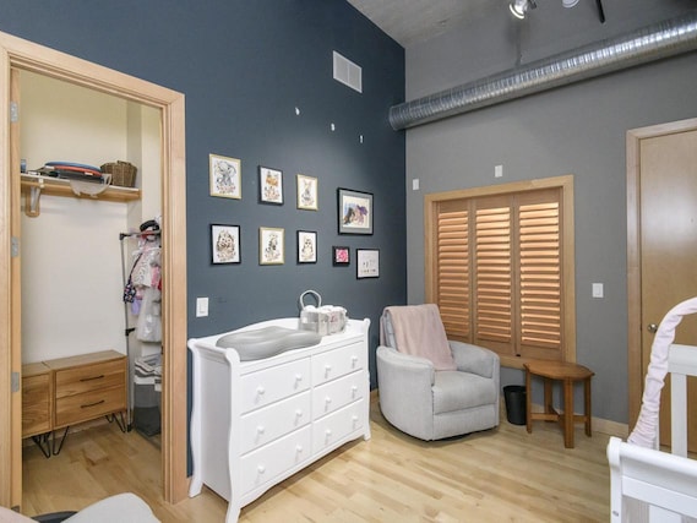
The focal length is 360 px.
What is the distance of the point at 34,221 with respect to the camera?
2872 mm

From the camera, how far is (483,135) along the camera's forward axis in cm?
336

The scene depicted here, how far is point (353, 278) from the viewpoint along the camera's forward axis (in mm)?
3335

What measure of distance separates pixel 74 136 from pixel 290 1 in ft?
6.93

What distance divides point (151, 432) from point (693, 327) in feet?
13.4

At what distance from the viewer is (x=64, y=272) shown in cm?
302

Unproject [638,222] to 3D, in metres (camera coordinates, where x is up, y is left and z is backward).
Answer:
(0.30, -2.20, -2.59)

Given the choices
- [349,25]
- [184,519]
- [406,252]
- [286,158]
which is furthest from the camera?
[406,252]

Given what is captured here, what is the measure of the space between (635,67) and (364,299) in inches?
112

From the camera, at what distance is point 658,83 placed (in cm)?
252

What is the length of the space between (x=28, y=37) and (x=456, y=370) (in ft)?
11.0

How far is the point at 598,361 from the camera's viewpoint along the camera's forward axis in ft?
9.15

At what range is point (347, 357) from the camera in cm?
257

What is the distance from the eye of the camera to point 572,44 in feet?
9.48

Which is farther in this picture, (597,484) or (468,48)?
(468,48)

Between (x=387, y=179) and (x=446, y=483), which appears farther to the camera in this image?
(x=387, y=179)

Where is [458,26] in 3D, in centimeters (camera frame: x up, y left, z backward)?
(233, -110, -348)

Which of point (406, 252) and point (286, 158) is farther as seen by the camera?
point (406, 252)

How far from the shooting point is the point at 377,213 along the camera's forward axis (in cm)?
360

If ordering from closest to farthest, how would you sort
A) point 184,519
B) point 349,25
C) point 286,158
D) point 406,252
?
point 184,519 < point 286,158 < point 349,25 < point 406,252

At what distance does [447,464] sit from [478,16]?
385cm

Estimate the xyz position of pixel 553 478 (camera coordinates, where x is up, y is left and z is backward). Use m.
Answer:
(-1.36, -1.29, -2.18)

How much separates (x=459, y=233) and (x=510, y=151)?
89 cm
